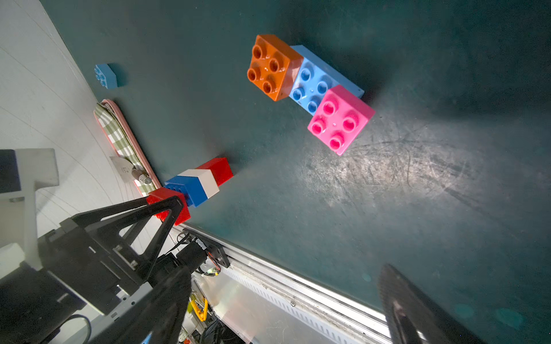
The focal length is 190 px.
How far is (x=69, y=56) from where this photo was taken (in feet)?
1.75

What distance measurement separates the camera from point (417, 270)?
18.5cm

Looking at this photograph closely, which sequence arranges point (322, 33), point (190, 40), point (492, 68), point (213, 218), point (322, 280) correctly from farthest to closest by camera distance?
point (213, 218)
point (322, 280)
point (190, 40)
point (322, 33)
point (492, 68)

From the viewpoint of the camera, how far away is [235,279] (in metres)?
0.51

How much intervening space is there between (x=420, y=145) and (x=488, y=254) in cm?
9.3

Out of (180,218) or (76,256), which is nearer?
(76,256)

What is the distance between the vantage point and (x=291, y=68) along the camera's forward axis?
5.53 inches

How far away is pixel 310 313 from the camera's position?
34.1 centimetres

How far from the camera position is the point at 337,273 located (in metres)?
0.26

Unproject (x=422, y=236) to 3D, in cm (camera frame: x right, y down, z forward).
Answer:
(12.7, 5.5, 16.9)

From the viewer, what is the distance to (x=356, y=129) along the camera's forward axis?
12.5 centimetres

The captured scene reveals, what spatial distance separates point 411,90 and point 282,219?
205 mm

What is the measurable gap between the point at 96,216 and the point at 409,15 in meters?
0.33

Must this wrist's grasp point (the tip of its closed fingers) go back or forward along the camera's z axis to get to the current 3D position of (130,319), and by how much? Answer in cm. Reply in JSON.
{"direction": "back", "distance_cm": 3.1}

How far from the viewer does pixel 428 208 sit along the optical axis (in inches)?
6.17

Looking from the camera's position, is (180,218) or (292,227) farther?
(292,227)

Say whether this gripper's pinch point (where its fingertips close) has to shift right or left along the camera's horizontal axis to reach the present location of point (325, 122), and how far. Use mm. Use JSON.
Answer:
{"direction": "right", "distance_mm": 33}

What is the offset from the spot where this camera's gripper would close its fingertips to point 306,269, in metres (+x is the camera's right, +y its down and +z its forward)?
(0.044, 0.090, 0.199)

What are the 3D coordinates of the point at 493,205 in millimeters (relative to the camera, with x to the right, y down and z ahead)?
(147, 23, 131)

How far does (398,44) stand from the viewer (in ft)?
0.41

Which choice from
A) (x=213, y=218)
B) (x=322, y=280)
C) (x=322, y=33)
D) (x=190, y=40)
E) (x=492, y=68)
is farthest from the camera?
(x=213, y=218)

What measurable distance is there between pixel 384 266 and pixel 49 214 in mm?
807

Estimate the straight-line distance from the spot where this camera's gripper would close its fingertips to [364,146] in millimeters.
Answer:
124

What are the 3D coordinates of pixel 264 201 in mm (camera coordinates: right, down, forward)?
(-19, 44, 285)

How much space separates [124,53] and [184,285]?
1.402ft

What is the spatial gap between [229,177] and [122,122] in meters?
0.38
